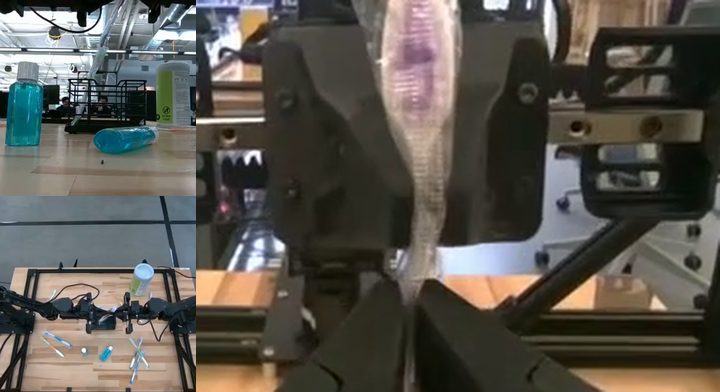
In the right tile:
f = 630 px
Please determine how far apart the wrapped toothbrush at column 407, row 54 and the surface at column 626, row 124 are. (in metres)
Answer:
0.097 m
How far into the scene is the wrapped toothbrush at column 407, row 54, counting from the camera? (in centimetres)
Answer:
11.0 cm
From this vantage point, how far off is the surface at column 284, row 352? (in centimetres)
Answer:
53.7 cm
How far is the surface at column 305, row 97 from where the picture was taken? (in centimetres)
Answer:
15.6 cm
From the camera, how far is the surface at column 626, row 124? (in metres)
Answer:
0.189 m
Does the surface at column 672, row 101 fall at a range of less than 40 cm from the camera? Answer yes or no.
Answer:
Yes
